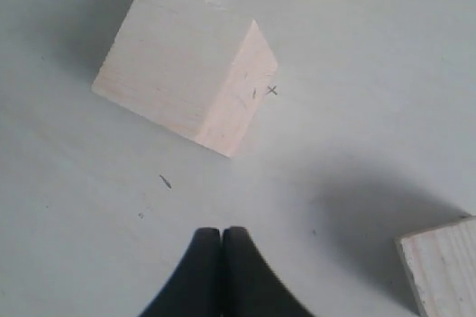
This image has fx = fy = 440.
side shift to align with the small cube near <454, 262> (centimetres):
12.1 to the right
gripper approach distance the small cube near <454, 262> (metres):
0.089
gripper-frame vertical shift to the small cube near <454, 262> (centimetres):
6.6 down
